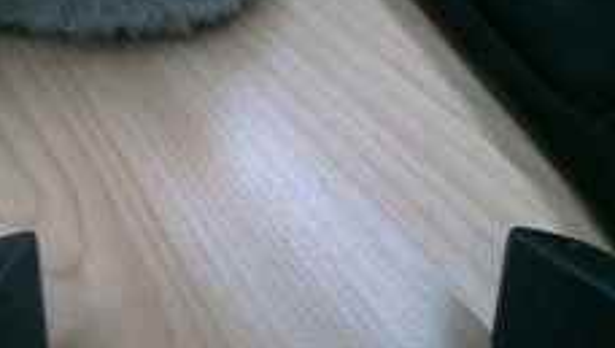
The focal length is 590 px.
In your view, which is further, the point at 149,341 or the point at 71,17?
the point at 71,17

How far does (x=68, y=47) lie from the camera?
0.435 ft

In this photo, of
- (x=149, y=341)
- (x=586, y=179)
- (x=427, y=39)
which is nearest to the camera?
(x=149, y=341)

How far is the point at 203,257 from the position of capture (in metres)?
0.108

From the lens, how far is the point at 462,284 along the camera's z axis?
0.113 meters

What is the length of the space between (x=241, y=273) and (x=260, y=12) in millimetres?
69

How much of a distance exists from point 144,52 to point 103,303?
62 mm

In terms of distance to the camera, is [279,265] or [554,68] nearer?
[279,265]

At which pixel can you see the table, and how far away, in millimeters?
(254, 303), 105 millimeters

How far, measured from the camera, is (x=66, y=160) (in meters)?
0.116

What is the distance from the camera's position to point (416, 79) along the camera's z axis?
140mm

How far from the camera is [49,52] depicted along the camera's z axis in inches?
5.17

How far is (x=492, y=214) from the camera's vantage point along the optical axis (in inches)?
4.80

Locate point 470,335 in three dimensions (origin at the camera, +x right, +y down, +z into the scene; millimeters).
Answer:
(28, 29, 107)

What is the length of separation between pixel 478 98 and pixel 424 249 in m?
0.042

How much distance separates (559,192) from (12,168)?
0.111 metres

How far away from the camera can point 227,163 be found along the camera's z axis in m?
0.121

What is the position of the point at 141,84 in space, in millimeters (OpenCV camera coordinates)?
(-37, -20, 129)
